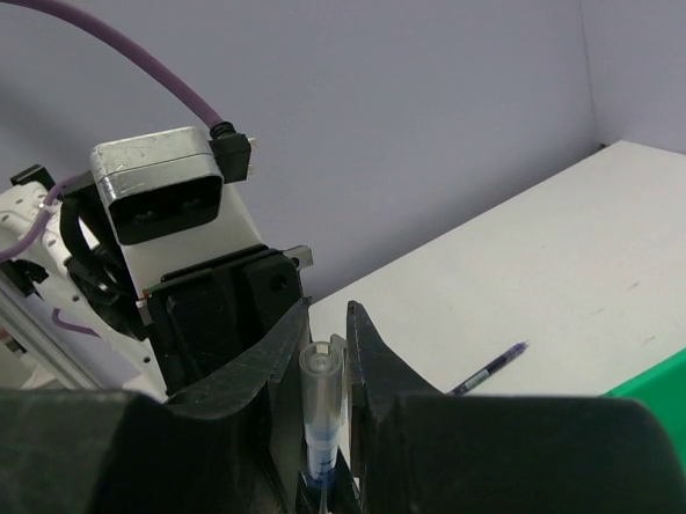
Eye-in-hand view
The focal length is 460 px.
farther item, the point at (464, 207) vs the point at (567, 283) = the point at (464, 207)
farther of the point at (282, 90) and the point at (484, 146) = the point at (484, 146)
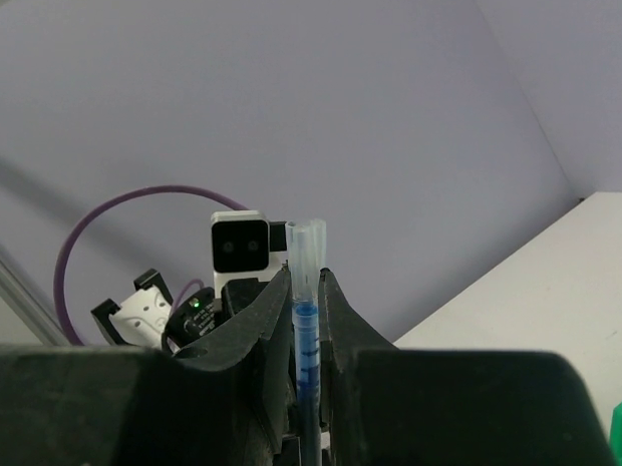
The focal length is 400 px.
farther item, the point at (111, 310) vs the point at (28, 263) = the point at (28, 263)
